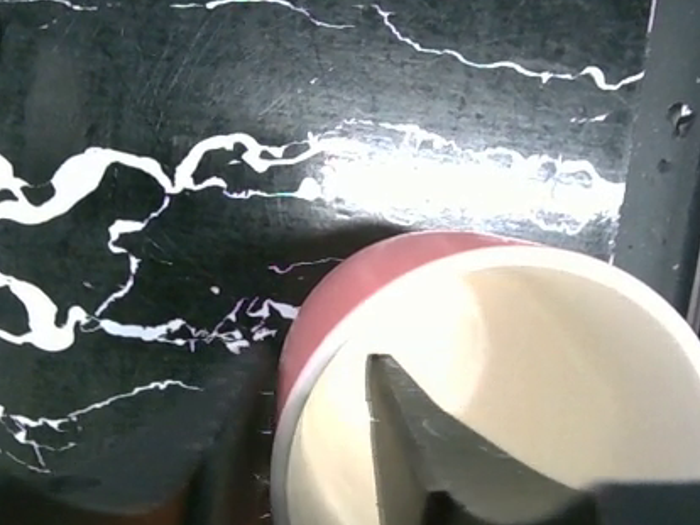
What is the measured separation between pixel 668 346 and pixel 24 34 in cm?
18.9

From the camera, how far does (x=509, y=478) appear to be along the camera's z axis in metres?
0.077

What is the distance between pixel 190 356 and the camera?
20.9cm

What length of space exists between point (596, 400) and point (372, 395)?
0.212ft

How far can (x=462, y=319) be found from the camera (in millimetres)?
191

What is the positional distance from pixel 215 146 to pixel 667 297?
0.536 ft

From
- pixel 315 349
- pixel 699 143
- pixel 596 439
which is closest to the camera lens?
pixel 315 349

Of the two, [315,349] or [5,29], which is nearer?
[315,349]

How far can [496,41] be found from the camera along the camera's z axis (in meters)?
0.208

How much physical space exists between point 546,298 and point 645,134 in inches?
3.79

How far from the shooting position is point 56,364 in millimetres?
204

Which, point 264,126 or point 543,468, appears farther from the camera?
point 264,126

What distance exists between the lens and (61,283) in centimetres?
20.2

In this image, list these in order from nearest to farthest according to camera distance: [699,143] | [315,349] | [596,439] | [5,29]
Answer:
[315,349] → [596,439] → [5,29] → [699,143]

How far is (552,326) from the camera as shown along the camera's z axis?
6.67 inches

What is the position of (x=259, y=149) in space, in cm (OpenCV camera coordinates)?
(-2.8, -3.5, 20.4)

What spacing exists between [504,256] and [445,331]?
0.275ft

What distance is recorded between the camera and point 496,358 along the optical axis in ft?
0.622

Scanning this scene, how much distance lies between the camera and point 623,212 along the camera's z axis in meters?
0.227

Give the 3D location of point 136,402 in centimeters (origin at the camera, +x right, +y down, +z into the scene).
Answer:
(-6.9, 4.5, 20.9)

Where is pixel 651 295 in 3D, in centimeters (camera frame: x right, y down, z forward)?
(5.1, 0.6, 11.3)

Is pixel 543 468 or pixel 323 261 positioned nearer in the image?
pixel 543 468

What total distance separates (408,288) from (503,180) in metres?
0.114
